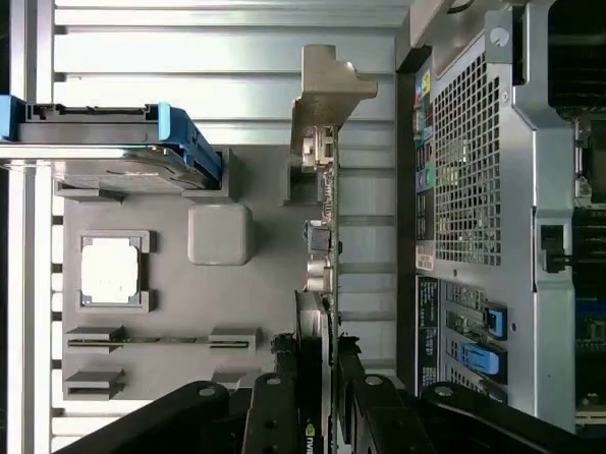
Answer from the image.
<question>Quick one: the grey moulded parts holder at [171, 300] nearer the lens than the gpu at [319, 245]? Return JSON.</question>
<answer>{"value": false}</answer>
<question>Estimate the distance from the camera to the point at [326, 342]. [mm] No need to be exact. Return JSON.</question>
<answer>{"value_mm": 137}</answer>
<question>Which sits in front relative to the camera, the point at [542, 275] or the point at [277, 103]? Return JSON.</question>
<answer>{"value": "point at [542, 275]"}</answer>
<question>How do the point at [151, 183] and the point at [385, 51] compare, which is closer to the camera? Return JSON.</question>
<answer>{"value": "point at [151, 183]"}</answer>
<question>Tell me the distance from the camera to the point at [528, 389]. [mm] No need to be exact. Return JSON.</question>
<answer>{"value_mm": 167}</answer>
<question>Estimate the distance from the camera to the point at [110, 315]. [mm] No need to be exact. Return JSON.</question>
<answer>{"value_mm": 314}</answer>
